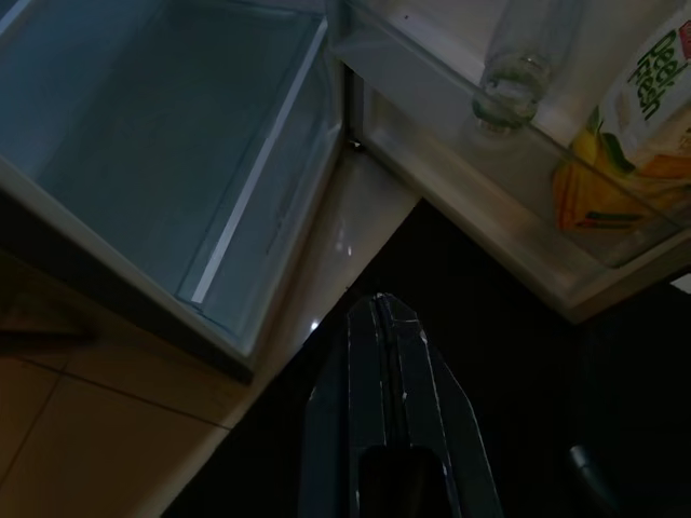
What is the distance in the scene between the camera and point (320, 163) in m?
0.675

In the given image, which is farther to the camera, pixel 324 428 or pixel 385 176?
pixel 385 176

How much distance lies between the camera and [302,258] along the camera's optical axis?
0.767 m

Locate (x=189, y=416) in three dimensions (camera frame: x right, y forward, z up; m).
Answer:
(-0.249, 0.709, -0.250)

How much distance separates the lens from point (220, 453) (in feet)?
2.237

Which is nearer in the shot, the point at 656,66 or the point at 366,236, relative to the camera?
the point at 656,66

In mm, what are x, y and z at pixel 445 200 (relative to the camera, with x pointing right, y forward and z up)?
(173, 704, 106)

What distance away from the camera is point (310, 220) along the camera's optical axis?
0.713 metres

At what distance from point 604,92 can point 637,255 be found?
153mm

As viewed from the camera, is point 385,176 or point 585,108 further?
point 385,176

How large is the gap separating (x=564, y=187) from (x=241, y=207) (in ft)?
1.131

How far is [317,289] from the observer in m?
0.749

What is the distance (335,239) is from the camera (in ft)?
2.543

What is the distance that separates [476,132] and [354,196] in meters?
0.371

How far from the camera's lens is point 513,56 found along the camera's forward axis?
366 mm

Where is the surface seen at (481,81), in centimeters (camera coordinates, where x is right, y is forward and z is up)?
(13.6, 40.8, 17.6)

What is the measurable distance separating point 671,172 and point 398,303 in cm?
30.4

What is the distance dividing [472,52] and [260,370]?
55.4cm

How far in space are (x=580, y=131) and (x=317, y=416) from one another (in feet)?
1.321

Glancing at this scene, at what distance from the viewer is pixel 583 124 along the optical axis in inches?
15.07

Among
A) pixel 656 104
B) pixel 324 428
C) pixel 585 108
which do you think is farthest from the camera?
pixel 585 108

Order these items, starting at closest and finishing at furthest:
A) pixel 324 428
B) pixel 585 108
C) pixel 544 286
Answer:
pixel 324 428 → pixel 585 108 → pixel 544 286

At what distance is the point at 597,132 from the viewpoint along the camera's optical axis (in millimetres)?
346
